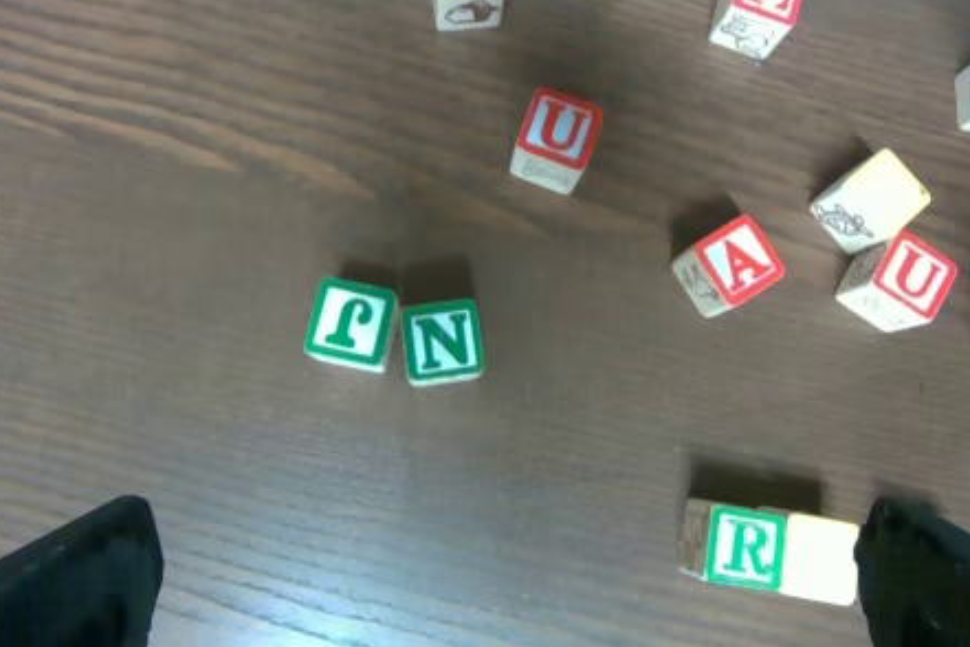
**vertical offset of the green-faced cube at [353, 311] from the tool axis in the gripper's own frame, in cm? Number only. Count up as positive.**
-5.6

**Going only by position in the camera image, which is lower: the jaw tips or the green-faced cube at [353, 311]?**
the jaw tips

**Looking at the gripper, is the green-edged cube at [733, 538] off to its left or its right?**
right

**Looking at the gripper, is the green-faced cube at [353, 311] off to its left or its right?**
left

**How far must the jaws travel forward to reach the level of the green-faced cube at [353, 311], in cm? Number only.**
17.0

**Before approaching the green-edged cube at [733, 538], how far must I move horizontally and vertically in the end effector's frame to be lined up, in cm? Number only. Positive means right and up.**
8.8, -13.2

